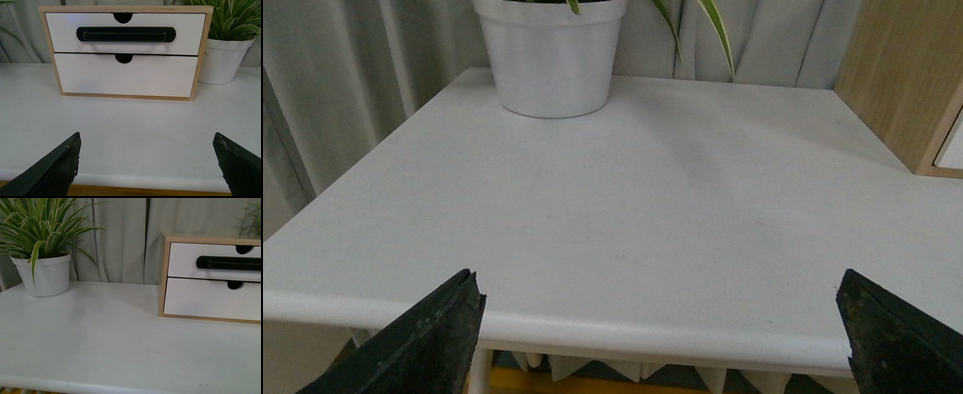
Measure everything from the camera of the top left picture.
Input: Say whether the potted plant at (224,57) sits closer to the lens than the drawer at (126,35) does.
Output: no
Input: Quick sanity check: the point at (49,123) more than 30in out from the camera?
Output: no
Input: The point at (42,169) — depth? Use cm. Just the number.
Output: 6.8
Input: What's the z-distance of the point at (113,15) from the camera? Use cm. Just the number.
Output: 32.0
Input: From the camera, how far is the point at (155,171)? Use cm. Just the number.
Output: 24.6
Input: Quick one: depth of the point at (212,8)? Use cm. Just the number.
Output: 30.1
